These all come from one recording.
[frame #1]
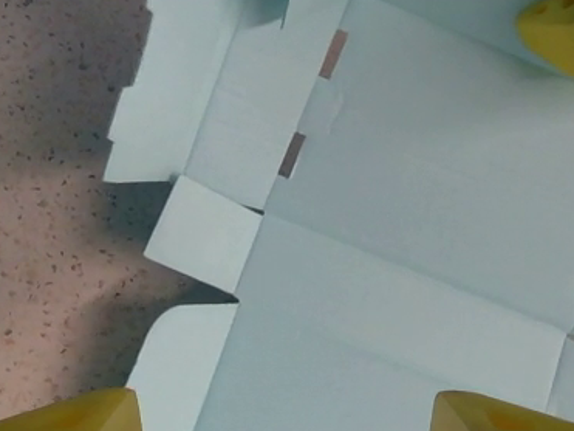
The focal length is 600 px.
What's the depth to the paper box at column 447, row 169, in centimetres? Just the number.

25.3

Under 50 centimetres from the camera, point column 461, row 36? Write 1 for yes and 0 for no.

1

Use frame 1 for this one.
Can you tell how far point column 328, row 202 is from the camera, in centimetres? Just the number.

25.7

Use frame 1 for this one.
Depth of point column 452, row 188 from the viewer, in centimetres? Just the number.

25.4

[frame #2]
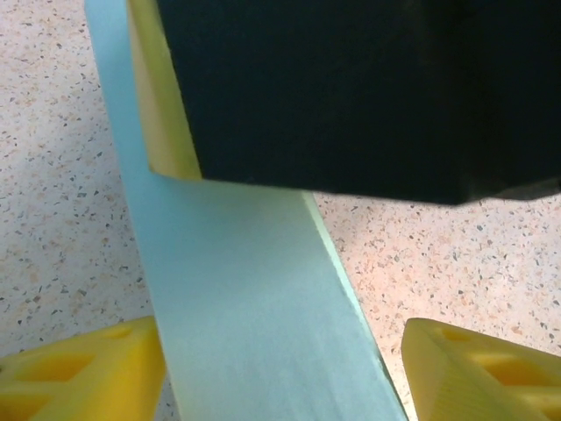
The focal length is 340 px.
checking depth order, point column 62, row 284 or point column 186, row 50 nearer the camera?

point column 186, row 50

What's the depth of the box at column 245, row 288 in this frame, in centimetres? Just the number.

7.6

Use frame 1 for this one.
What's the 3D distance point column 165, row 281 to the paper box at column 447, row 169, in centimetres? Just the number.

13.4

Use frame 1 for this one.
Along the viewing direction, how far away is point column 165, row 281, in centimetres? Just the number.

27.5

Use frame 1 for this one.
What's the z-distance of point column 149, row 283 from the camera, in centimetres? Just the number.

27.0

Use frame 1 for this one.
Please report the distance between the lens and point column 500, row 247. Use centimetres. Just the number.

25.9

